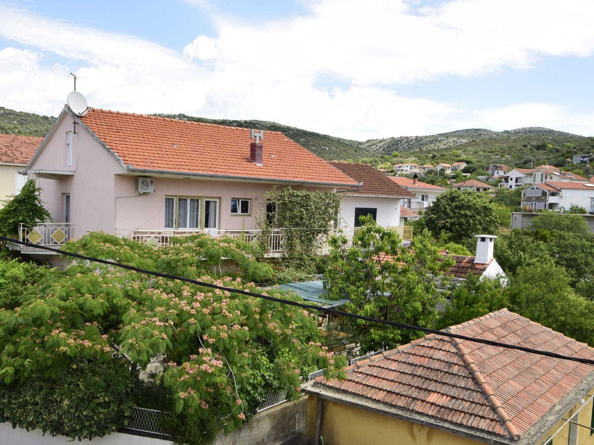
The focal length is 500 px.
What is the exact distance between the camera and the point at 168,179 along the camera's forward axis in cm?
1827

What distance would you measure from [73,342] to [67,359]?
35.5 inches

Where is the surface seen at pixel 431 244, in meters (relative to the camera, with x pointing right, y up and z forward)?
(3.84, -0.62, 14.36)

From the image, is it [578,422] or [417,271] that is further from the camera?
[417,271]

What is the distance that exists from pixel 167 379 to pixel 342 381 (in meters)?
3.41

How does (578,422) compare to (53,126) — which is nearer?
(578,422)

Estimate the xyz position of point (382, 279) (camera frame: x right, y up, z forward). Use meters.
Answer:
(2.34, -1.56, 13.68)

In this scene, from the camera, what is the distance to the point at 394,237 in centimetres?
1346

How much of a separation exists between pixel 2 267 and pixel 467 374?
13962mm

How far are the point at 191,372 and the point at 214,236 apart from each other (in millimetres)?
8280

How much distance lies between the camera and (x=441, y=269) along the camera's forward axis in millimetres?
13648

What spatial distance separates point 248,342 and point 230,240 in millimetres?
2667

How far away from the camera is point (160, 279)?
9797 mm

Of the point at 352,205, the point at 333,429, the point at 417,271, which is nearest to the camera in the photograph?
the point at 333,429

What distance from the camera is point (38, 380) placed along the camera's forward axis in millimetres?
8984

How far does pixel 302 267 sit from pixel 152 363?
8872 mm

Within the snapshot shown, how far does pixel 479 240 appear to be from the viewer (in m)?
16.9

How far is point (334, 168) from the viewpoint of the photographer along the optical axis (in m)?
23.4

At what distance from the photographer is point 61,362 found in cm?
871

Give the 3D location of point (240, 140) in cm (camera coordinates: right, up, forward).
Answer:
(-252, 366, 2244)

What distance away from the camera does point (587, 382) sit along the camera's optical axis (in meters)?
10.1

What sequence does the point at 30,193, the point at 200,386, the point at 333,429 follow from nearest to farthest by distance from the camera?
the point at 200,386 → the point at 333,429 → the point at 30,193

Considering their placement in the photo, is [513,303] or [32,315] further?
[513,303]
